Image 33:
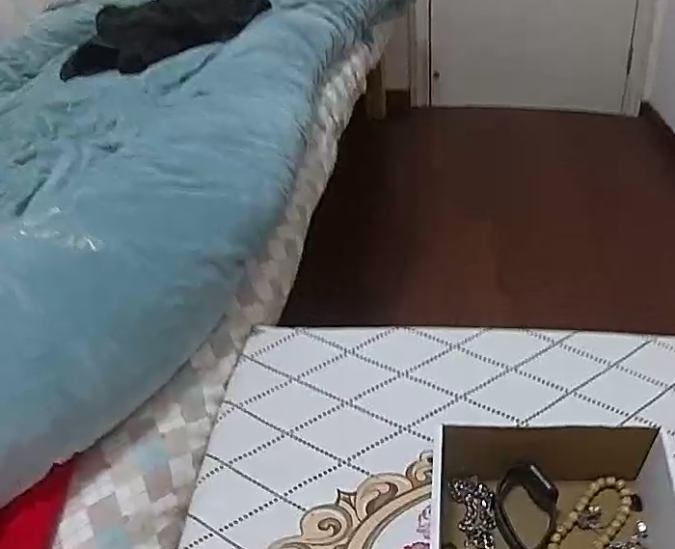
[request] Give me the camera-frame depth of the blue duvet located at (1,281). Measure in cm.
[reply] 46.3
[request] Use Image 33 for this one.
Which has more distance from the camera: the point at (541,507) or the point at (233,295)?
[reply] point at (233,295)
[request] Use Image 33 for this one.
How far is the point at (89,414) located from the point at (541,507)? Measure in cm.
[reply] 37.2
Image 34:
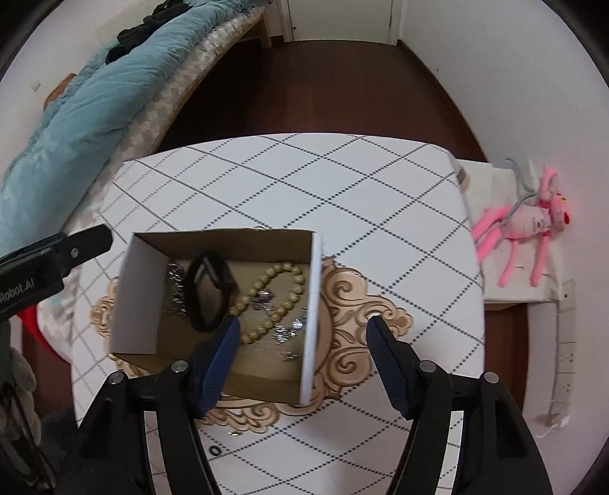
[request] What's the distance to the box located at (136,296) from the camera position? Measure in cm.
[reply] 18.4
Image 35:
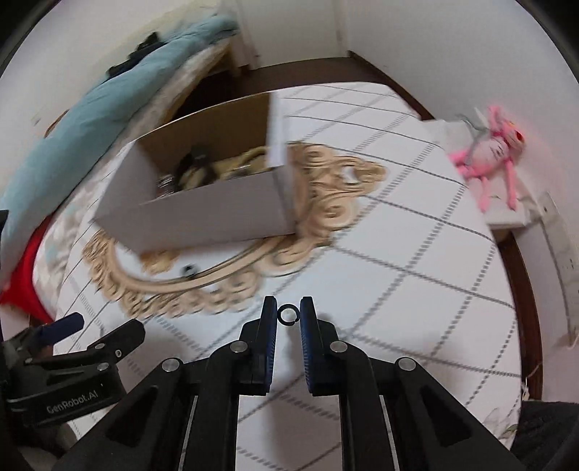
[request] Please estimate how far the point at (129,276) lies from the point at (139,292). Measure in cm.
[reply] 2.9
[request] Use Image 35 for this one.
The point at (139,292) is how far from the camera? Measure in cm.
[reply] 17.7
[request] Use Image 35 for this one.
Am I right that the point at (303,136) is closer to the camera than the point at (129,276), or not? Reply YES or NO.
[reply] NO
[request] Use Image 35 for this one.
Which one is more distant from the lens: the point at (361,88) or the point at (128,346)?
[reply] point at (361,88)
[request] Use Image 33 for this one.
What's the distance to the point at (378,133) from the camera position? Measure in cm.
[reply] 209.7
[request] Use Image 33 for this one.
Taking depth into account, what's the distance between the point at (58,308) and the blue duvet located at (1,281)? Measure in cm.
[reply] 6.7
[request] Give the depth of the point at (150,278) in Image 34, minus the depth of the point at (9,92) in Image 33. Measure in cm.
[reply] -123.7
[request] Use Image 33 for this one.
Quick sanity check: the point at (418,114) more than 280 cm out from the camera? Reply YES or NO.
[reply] NO
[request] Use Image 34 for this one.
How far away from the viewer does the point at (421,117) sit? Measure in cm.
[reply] 87.3
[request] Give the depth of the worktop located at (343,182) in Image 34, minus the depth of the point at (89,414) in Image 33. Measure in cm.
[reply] -18.9
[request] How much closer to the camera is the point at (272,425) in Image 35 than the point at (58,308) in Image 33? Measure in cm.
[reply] 34.7
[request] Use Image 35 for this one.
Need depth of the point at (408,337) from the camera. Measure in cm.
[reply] 12.5
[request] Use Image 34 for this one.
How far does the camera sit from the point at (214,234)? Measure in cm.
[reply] 17.4
